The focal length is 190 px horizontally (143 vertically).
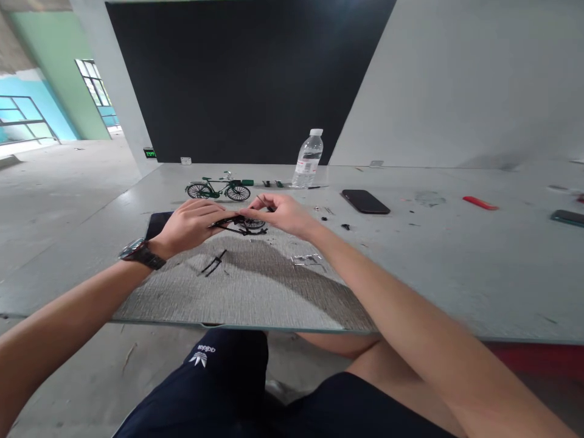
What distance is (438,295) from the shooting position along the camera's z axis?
38.3cm

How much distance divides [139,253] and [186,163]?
29.19 inches

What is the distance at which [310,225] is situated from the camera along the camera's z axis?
305 millimetres

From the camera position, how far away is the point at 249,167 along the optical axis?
0.769 m

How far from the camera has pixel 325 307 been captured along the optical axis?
30.2cm

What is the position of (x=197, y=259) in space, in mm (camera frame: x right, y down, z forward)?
(-169, 101, 316)

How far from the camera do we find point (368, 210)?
0.584 m

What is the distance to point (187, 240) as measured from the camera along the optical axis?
253mm

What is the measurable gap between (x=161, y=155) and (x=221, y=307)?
2.838ft

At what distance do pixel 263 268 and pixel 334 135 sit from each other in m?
0.824

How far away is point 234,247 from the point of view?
1.195ft

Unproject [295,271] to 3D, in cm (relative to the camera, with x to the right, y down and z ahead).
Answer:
(0.3, 12.0, 34.6)

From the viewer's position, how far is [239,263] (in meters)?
0.331

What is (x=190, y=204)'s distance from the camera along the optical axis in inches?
10.63

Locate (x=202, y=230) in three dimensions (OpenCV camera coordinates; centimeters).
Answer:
(-12.8, 2.2, 25.4)

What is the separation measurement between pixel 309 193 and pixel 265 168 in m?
0.257

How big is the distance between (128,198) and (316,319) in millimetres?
597

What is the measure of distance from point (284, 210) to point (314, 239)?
0.246 feet
